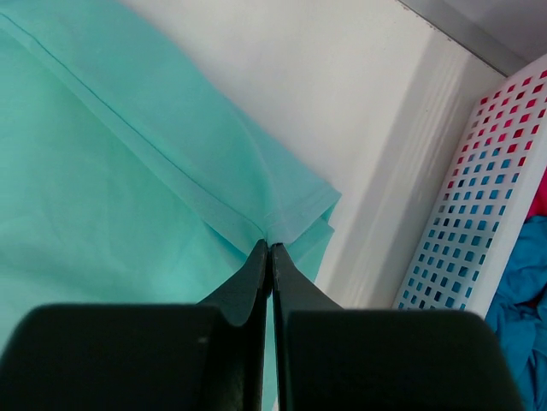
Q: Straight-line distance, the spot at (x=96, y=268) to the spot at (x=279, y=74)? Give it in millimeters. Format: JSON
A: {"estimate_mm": 184}
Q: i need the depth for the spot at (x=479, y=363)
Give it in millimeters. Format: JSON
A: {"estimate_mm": 30}
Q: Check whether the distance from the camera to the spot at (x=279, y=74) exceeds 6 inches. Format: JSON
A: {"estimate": true}
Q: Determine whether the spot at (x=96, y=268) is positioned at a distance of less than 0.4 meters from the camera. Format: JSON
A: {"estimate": true}
